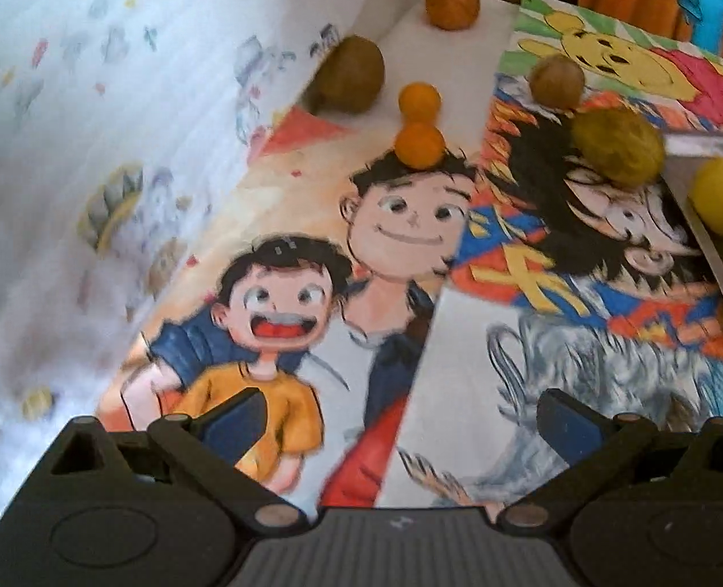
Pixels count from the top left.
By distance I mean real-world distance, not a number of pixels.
Q: Quick check: how far is pixel (504, 10) from pixel (257, 49)?
A: approx. 16.6 inches
Q: What's the depth to pixel (558, 27)?
A: approx. 15.8 inches
Q: Estimate how far pixel (505, 584) lies from pixel (401, 312) in the physical scene.
A: approx. 6.8 inches
Q: Nearer to camera: pixel (401, 312), or pixel (63, 178)?
A: pixel (63, 178)
Q: Camera distance of pixel (504, 10)?
A: approx. 17.2 inches
Q: Of pixel (458, 233) and pixel (257, 49), which lies nearer to the camera?
A: pixel (257, 49)
